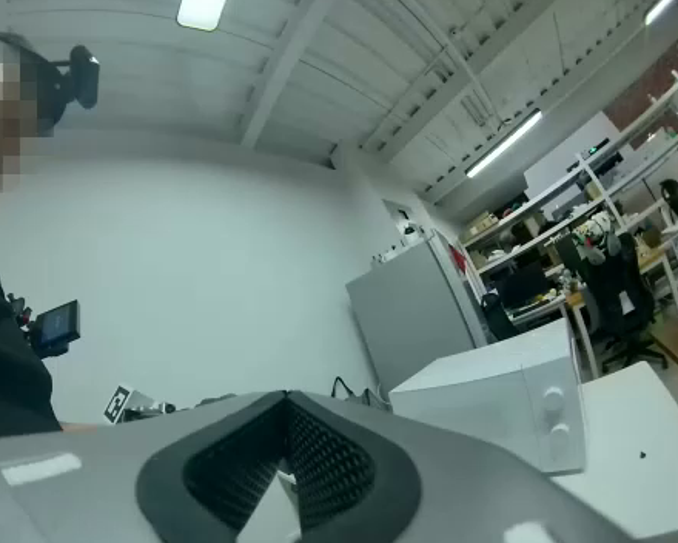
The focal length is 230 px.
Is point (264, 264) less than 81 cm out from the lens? No
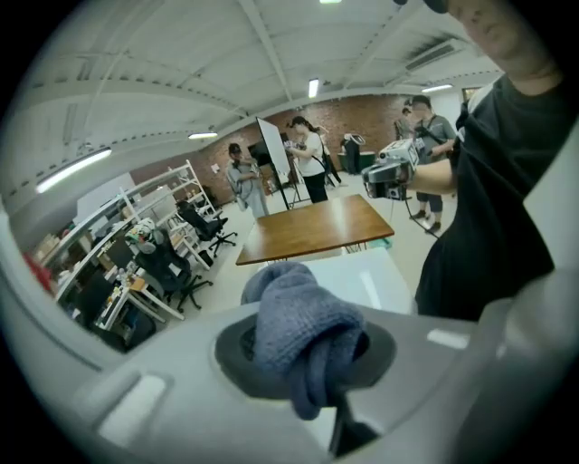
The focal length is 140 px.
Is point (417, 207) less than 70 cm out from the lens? No
